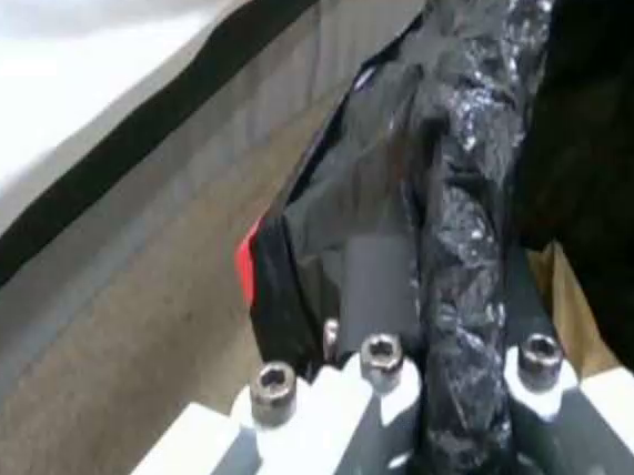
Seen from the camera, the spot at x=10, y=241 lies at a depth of 33.7 centimetres.
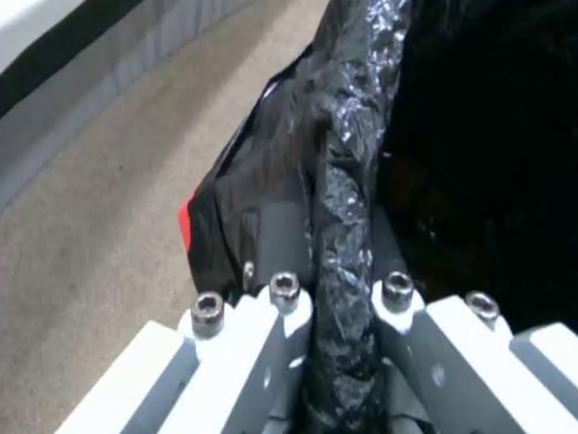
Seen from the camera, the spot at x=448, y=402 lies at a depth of 7.9 centimetres.
